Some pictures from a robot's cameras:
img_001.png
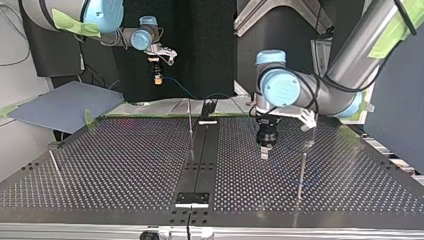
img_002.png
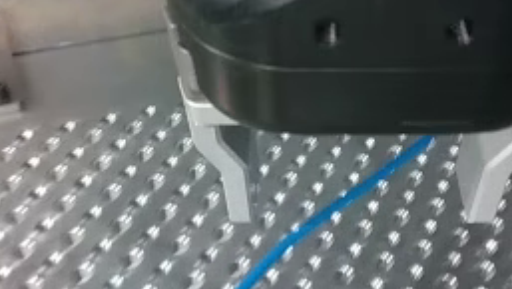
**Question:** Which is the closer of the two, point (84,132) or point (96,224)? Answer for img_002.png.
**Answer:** point (96,224)

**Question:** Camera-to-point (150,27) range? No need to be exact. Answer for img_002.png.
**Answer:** 38cm

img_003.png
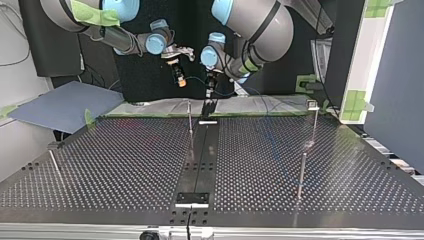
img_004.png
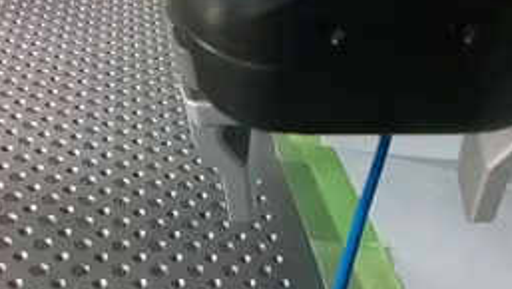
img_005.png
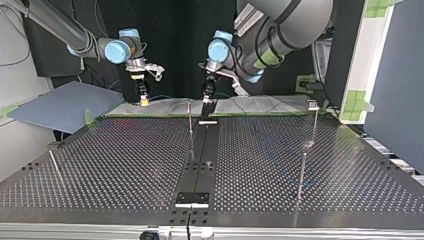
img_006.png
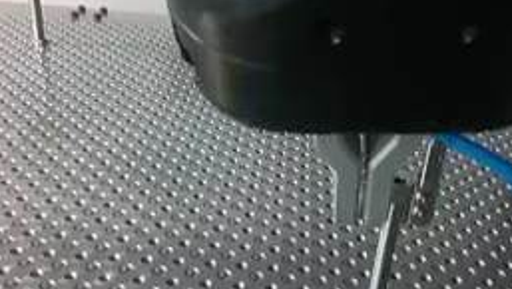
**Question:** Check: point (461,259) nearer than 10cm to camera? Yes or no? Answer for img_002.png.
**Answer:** no

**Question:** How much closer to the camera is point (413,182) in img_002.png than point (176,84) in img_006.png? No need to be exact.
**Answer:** 36cm

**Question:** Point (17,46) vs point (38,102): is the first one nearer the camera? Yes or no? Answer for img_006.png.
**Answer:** no

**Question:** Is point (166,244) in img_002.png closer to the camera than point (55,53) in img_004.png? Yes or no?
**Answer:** yes

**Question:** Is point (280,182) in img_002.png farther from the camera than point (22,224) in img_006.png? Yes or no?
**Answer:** no

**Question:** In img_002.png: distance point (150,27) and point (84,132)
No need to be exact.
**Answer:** 10cm

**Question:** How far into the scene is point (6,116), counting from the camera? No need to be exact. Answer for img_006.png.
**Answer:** 57cm

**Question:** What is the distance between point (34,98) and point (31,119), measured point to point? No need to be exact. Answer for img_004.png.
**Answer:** 3cm

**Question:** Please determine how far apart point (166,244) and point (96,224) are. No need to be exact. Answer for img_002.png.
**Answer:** 3cm

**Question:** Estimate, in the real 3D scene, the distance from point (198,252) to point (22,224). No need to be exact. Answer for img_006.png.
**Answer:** 12cm

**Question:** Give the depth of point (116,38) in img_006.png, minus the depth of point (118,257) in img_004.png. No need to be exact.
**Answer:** 44cm

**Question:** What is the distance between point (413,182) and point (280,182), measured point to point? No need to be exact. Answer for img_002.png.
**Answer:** 7cm

